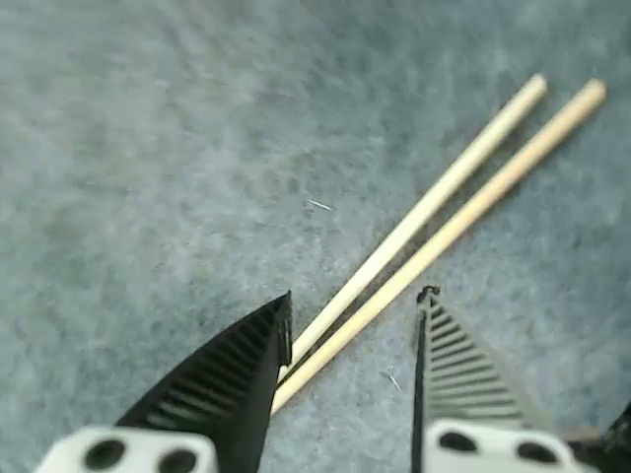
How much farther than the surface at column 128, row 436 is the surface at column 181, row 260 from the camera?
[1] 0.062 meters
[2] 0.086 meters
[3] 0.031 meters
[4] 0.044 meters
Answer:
2
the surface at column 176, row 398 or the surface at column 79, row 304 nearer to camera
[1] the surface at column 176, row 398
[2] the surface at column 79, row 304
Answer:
1
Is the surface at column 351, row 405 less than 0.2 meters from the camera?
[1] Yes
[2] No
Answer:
1
